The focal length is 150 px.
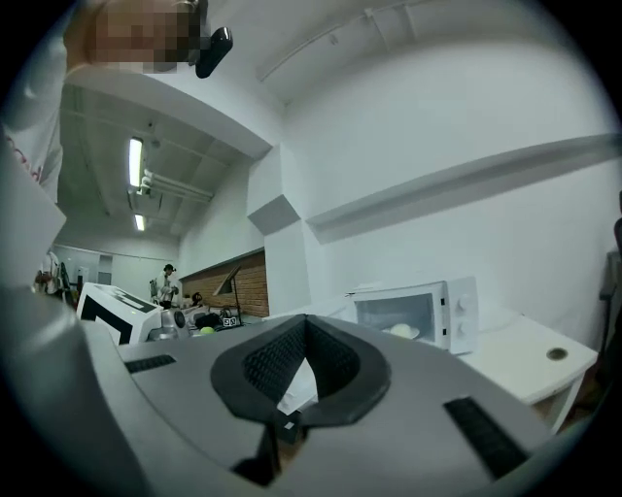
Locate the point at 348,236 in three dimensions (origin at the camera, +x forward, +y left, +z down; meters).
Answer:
(0.954, -0.254, -0.055)

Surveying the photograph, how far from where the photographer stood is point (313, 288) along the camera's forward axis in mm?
865

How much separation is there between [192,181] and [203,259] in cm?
156.8

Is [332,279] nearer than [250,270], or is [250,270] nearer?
[332,279]

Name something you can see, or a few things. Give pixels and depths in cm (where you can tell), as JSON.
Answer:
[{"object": "plate", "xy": [401, 332]}, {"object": "microwave", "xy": [413, 312], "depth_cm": 45.4}]

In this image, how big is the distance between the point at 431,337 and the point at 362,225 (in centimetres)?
69.7

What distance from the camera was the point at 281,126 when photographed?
1.25 meters

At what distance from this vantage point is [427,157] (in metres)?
0.57

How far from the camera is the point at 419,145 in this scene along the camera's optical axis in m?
0.59

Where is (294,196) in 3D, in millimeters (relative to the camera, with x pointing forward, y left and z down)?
(957, 101, -324)

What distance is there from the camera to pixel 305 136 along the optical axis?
110.9cm

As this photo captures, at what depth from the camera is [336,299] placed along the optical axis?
0.50 meters

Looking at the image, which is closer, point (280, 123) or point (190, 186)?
point (280, 123)

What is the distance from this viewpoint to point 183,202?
9.308 feet

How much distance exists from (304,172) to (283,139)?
0.52m

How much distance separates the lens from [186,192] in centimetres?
224.2

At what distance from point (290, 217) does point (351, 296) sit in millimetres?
659

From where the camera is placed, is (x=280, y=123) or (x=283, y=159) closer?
(x=283, y=159)
